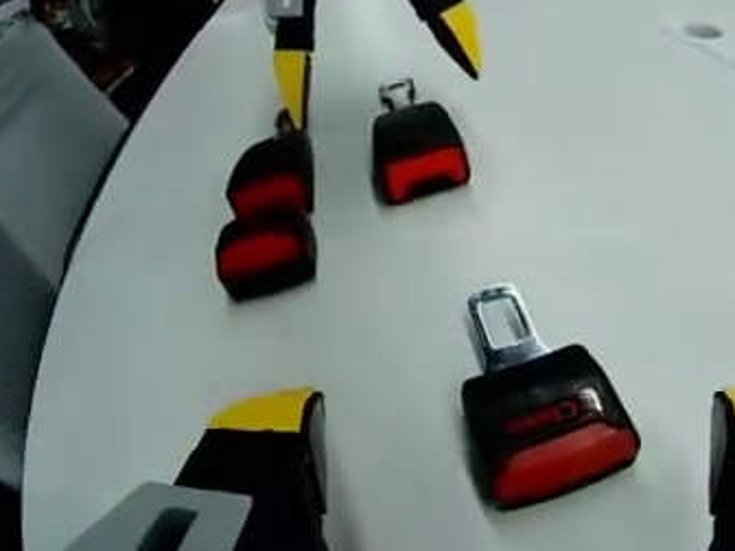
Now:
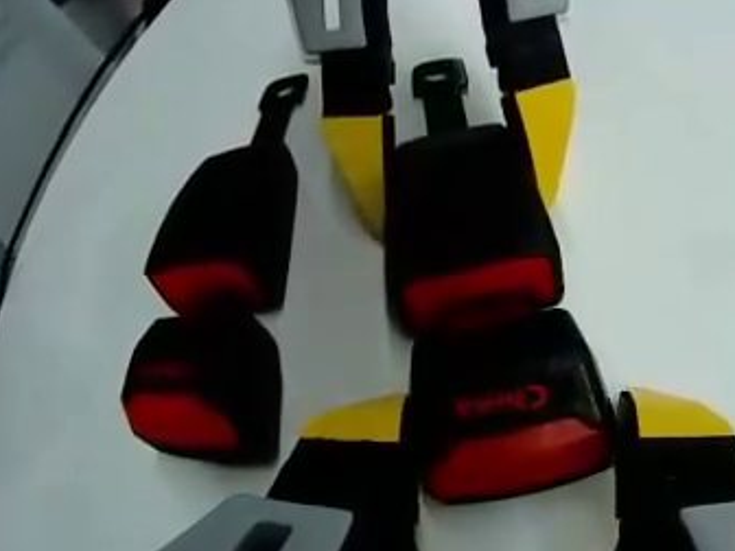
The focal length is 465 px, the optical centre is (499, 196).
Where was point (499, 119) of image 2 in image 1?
[437, 106]
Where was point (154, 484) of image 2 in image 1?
[224, 323]
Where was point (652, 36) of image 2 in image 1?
[537, 50]
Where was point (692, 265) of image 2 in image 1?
[555, 152]
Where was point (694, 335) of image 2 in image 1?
[558, 180]
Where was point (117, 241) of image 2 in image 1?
[178, 212]
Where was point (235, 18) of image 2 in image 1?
[235, 80]
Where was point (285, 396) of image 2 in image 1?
[321, 247]
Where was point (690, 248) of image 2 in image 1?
[554, 145]
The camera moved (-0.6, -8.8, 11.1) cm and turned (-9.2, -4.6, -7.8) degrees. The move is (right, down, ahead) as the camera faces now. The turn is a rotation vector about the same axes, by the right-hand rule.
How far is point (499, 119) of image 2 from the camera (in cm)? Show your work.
Match in image 1: (437, 106)
Lens distortion: small
Without the rotation = (437, 106) rotated by (9.2, 4.6, 7.8) degrees = (491, 21)
Parallax in y = 21 - 119 = -98 px
Pixels from centre = 21 - 196 = -175 px
Depth = (focal length * move down - pixels from centre * move ahead) / parallax = (465 * (-8.8) - (-175) * 11.1) / (-98) = (-4092 - (-1942.5)) / (-98) = -2149.5 / (-98) = 21.9 cm
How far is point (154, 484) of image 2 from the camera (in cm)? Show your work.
Match in image 1: (224, 323)
Lens distortion: too large to triangulate
Estimated depth ~ 10.3 cm
